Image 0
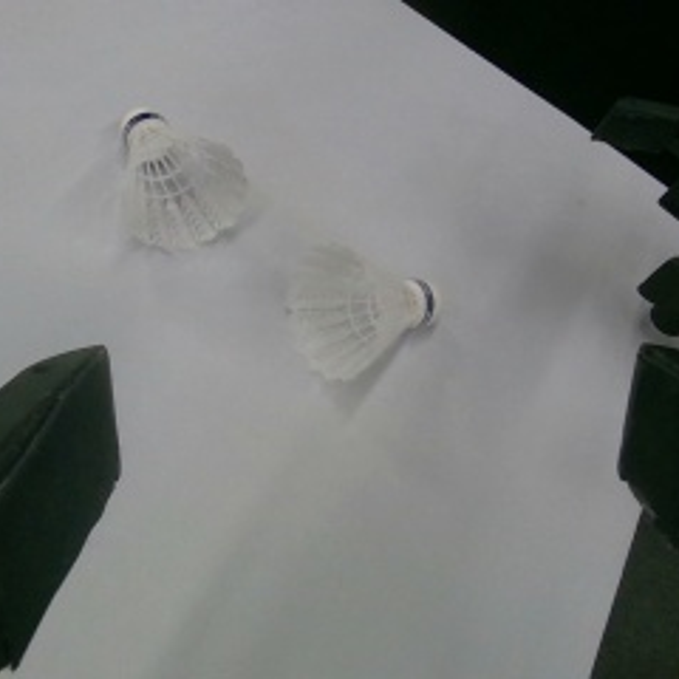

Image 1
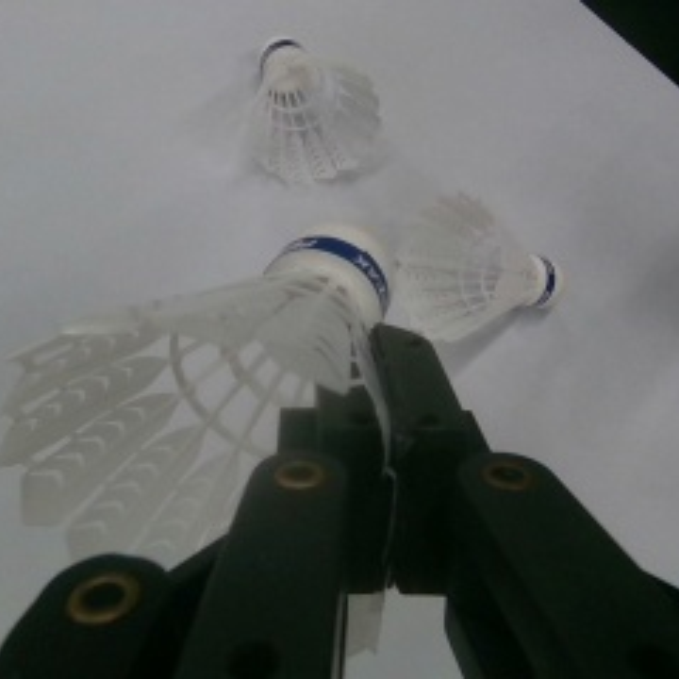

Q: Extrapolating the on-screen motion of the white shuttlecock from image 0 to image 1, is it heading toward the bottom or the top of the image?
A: the top
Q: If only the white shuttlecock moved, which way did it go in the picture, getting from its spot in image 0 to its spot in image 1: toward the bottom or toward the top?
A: toward the top
